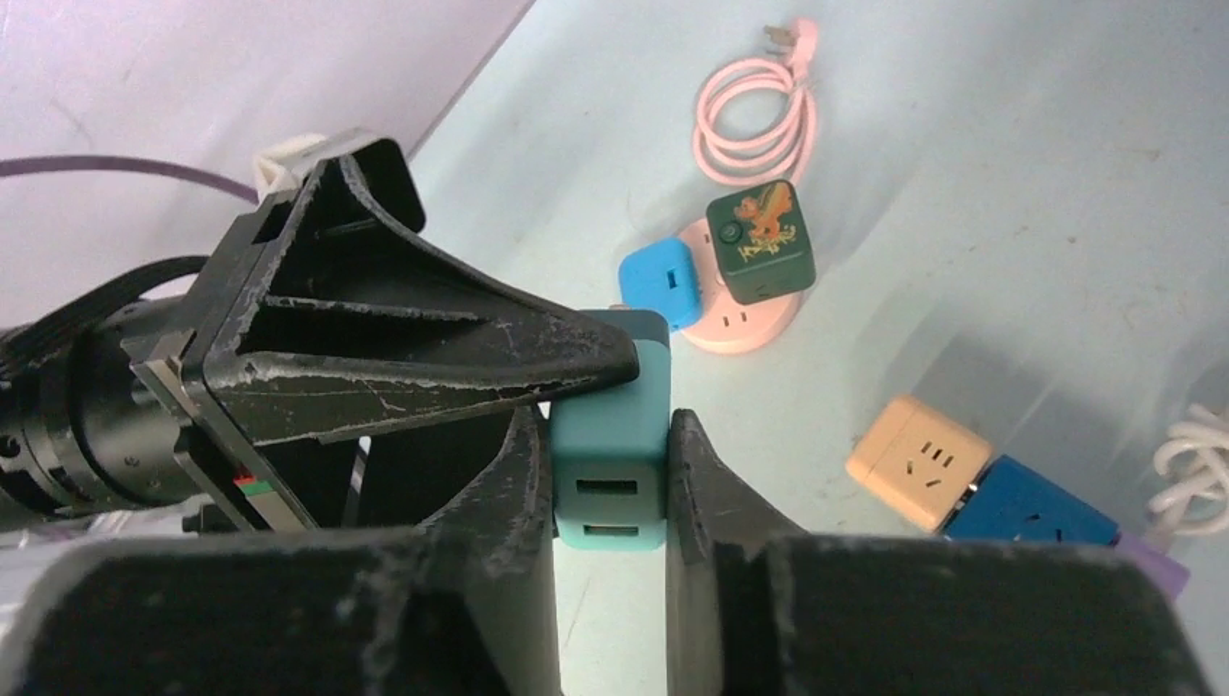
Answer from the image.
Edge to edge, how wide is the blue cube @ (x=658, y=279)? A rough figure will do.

roughly 0.06 m

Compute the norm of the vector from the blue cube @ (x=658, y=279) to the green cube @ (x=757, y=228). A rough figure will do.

Around 0.09 m.

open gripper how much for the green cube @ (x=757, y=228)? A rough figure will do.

Best guess: 0.06 m.

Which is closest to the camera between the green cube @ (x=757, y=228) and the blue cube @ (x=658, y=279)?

I'd say the green cube.

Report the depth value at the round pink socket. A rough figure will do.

The camera is 0.43 m from the round pink socket.

